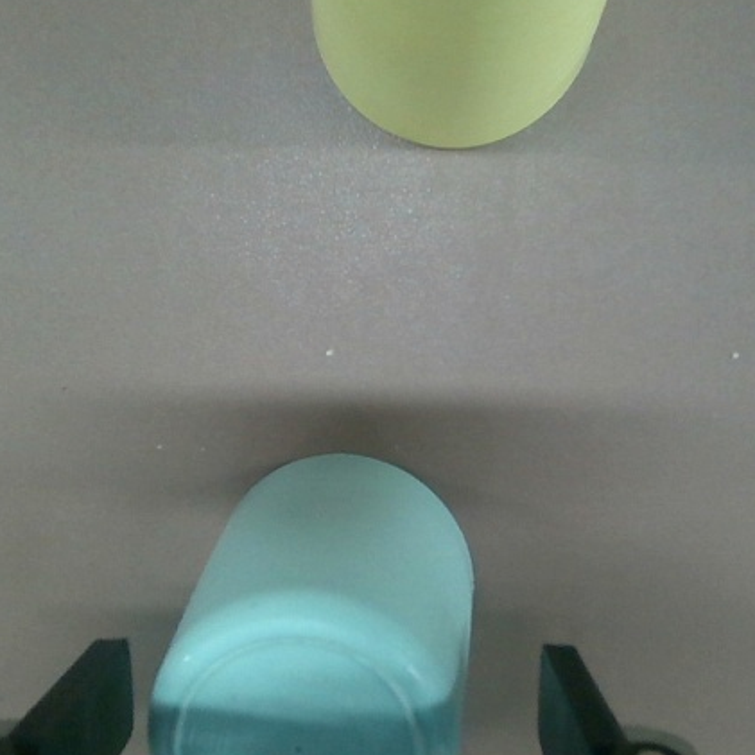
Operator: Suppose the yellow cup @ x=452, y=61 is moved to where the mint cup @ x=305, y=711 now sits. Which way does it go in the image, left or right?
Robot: left
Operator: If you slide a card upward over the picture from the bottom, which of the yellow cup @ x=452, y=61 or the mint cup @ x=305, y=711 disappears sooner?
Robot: the mint cup
